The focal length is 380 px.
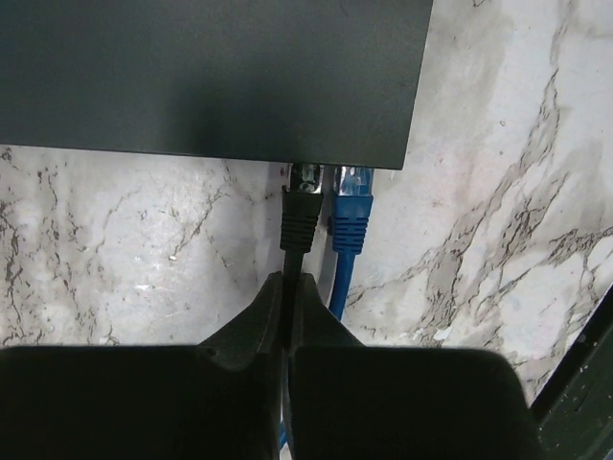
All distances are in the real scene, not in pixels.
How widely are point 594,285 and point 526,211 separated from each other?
0.059 metres

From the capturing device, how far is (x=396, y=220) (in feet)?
0.490

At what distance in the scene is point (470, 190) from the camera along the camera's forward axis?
5.85 inches

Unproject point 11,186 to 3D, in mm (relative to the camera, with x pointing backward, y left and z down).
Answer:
(-125, 101, -16)

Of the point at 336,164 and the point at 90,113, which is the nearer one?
the point at 90,113

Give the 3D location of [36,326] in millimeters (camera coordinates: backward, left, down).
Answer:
(-146, 107, 36)

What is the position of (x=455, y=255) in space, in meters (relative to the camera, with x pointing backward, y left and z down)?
(-0.159, -0.062, 0.009)

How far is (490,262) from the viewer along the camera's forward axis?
0.163 metres

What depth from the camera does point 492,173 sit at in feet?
0.483

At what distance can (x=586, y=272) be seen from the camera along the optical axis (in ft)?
0.566

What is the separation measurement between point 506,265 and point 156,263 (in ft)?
0.482

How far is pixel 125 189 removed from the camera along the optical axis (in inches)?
5.15

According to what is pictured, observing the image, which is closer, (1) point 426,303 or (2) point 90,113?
(2) point 90,113

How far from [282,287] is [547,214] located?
11.7cm

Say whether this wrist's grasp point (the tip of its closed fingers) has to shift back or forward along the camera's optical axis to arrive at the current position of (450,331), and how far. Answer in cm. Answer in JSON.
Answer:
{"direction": "forward", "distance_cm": 2.6}

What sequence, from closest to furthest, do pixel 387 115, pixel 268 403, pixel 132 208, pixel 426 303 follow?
1. pixel 268 403
2. pixel 387 115
3. pixel 132 208
4. pixel 426 303

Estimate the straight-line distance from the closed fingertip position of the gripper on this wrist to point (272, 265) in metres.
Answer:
0.010

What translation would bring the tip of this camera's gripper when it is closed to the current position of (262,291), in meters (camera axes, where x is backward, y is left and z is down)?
(0.027, 0.008, 0.000)

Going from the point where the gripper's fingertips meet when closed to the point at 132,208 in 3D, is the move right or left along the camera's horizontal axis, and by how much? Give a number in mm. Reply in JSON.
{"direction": "left", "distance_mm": 57}

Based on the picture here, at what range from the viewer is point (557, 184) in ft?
0.501

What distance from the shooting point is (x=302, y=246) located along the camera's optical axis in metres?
0.133

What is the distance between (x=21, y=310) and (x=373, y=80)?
0.501 feet

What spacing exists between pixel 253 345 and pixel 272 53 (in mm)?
74

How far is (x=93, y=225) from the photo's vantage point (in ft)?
0.439

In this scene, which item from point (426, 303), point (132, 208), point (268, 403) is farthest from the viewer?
point (426, 303)

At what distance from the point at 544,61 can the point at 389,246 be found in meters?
0.087

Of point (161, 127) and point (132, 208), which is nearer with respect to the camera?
point (161, 127)
